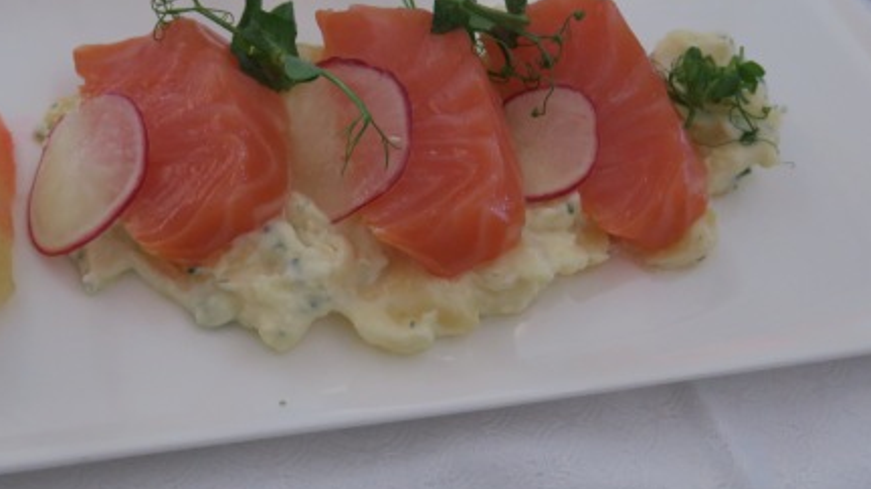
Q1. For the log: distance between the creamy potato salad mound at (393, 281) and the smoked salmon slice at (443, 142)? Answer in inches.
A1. Approx. 1.1 inches.

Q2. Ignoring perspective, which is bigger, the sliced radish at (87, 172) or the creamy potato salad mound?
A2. The creamy potato salad mound.

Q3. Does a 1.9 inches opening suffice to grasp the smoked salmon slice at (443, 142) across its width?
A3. Yep.

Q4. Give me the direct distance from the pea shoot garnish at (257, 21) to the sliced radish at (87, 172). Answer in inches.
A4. Approx. 1.7 inches.

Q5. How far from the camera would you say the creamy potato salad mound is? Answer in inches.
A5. Approx. 9.2 inches.

